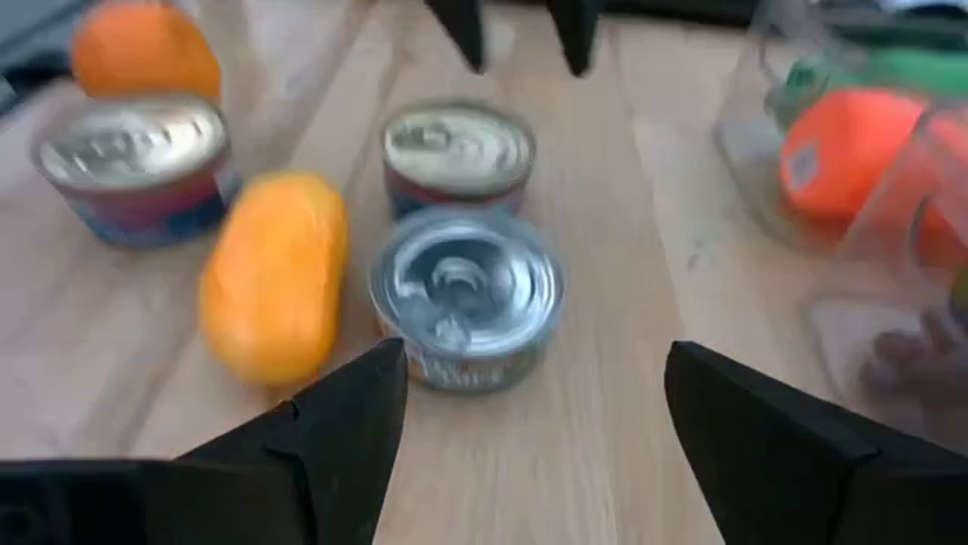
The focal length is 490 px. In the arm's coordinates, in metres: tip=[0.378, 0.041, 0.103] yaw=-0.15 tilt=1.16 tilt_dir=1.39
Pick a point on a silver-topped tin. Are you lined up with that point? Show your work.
Silver-topped tin: pixel (466, 297)
Spot straight below the gripper: (494, 525)
Gap right in the image ≈ -0.015 m
Gap up in the image ≈ 0.077 m
Image right, in the arm's axes = (cos(yaw), sin(yaw)) = (cos(-0.15), sin(-0.15)) = (0.989, -0.149)
Image up, in the arm's axes = (-sin(yaw), cos(yaw)) = (0.149, 0.989)
Move = gap right * image right + gap up * image up = -0.015 * (0.989, -0.149) + 0.077 * (0.149, 0.989) = (-0.003, 0.078) m
New position = tip + move = (0.378, 0.041) + (-0.003, 0.078) = (0.375, 0.119) m
Length of the move = sqrt((-0.003)^2 + 0.078^2) = 0.078 m
Lined up (within 0.02 m)? 0.078 >= 0.02, so no
